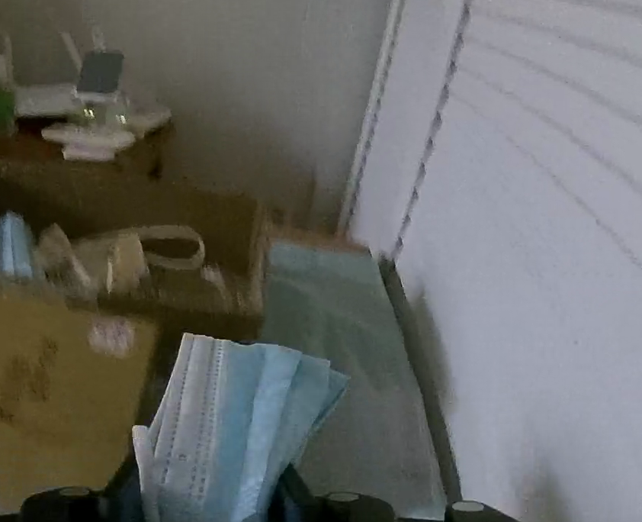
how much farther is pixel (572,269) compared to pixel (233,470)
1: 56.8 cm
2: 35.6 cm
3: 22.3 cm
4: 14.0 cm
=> 4: 14.0 cm
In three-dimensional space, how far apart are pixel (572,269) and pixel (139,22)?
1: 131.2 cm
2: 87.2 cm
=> 2: 87.2 cm
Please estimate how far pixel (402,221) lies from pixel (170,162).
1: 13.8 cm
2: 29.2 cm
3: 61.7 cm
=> 3: 61.7 cm
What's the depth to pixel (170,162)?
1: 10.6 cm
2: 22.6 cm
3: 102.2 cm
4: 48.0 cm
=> 3: 102.2 cm
